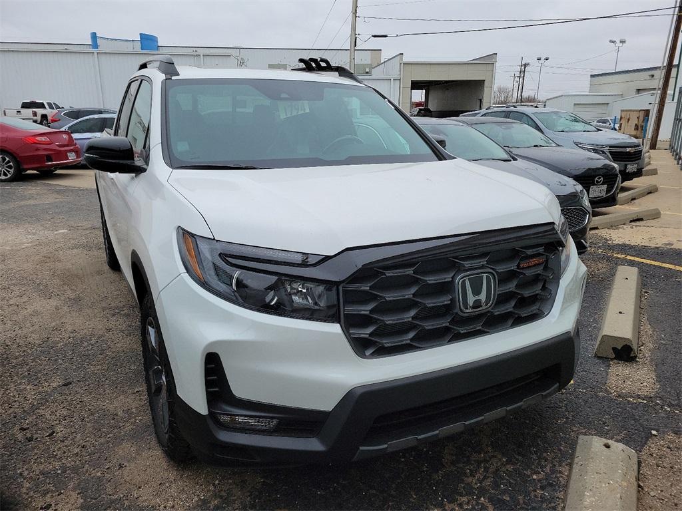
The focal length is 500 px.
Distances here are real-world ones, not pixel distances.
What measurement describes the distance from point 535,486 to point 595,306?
2.58 meters

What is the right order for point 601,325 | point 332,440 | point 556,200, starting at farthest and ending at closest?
point 601,325
point 556,200
point 332,440

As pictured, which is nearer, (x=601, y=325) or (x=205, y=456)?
(x=205, y=456)

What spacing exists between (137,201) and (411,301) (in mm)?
1565

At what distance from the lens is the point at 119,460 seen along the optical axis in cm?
238

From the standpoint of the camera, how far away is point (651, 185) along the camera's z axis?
10484mm

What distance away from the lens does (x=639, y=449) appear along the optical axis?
2.50 metres

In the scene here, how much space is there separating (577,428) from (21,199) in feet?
32.9

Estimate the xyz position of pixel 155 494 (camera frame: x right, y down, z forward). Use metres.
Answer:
(-0.79, 1.02, 2.16)

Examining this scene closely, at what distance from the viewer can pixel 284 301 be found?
68.9 inches

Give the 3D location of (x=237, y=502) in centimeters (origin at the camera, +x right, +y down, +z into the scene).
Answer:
(-44, 104, 212)

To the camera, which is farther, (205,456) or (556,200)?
(556,200)

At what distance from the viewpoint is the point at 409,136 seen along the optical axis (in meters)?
3.32

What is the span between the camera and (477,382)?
1899 millimetres

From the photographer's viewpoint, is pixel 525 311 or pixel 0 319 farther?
pixel 0 319

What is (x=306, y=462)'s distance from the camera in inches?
70.4

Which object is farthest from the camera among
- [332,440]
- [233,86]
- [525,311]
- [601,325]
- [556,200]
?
[601,325]

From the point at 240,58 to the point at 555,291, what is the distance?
28986mm

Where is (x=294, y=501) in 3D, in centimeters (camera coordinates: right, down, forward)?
(-20, 104, 213)

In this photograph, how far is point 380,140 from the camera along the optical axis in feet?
10.5

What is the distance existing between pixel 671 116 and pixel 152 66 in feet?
120

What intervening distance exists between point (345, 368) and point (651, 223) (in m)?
7.48

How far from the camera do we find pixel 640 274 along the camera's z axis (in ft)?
17.0
